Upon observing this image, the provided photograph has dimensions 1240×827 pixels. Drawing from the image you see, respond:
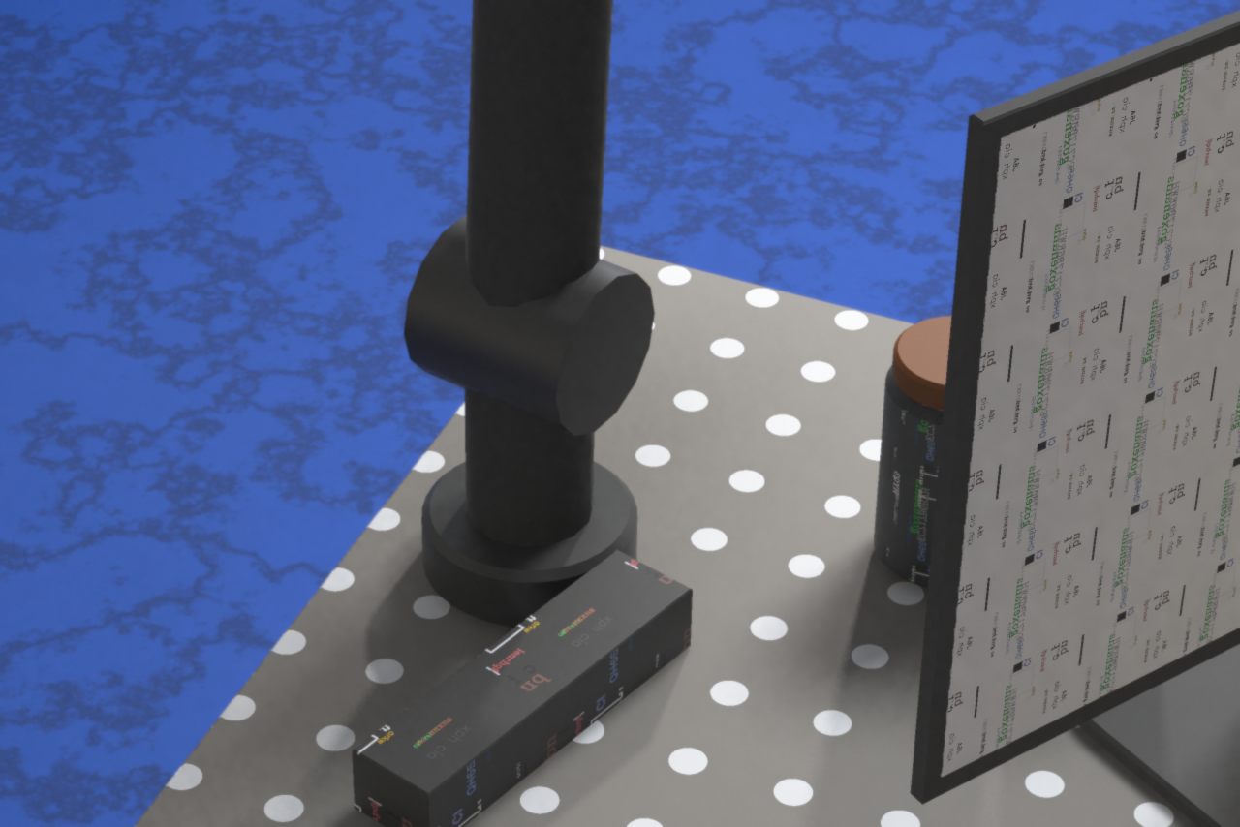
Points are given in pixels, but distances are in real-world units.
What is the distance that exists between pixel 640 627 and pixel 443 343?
0.524 ft

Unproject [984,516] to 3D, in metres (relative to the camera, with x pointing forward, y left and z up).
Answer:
(1.386, -0.143, -0.040)

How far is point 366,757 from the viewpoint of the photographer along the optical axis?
5.123 ft

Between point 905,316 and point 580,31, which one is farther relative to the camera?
point 905,316

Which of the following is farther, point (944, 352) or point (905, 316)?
point (905, 316)

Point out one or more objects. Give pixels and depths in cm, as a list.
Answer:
- box [523,697]: 159.4 cm

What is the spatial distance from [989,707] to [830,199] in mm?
1796

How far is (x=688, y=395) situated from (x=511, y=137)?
31.7 centimetres

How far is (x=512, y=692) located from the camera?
1597mm

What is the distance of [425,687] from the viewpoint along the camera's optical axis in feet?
5.426

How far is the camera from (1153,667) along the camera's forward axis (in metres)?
1.515

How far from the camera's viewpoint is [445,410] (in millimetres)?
2957

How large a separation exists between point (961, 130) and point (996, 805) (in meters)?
1.787

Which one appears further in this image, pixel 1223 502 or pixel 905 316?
pixel 905 316

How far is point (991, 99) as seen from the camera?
11.040ft

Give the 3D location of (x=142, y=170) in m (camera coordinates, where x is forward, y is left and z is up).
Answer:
(3.243, 0.436, 0.222)

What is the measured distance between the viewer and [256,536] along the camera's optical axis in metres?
2.819

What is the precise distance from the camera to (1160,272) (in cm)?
137.3
